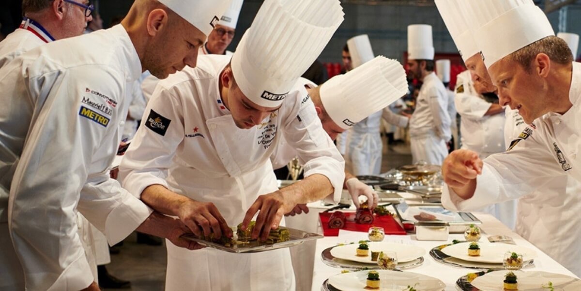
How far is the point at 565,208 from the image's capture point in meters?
2.48

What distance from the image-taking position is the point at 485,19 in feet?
7.13

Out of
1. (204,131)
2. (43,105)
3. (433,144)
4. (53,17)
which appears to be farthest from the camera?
(433,144)

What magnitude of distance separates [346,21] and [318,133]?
490 inches

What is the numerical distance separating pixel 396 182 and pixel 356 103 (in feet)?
3.99

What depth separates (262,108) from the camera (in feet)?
6.43

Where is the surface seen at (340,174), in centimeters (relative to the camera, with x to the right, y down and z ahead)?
(17, 10, 224)

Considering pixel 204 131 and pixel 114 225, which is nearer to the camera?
pixel 114 225

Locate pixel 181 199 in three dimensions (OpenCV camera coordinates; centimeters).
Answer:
(-32, 16, 191)

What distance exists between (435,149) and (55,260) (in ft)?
18.8

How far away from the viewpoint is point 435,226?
2.39 metres

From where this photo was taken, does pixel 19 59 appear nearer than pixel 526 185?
Yes

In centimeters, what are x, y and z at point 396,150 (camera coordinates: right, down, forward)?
(201, 10, 1248)

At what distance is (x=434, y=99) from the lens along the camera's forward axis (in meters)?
6.50

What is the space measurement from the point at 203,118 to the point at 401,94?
3.03 feet

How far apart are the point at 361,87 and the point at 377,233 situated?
687mm

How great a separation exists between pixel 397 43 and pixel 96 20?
381 inches

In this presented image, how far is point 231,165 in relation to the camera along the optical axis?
217 cm

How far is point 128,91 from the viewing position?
1.55m

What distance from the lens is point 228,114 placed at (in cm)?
211

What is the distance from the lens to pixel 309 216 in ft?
10.2

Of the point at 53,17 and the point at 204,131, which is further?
the point at 53,17

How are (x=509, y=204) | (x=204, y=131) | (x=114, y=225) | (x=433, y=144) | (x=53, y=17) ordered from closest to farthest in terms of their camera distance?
(x=114, y=225), (x=204, y=131), (x=53, y=17), (x=509, y=204), (x=433, y=144)
